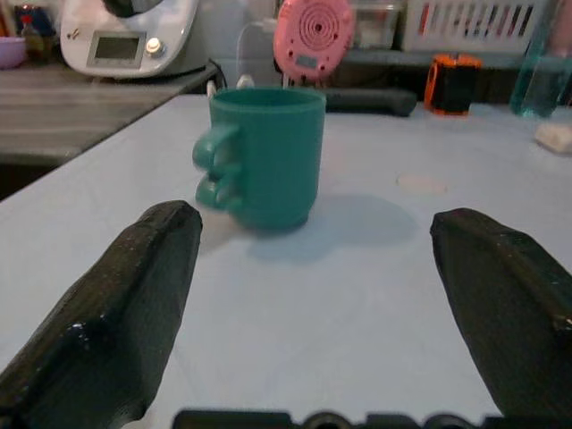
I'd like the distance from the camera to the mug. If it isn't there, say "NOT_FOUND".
23.0 centimeters.
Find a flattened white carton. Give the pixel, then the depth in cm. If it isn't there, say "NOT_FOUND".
NOT_FOUND
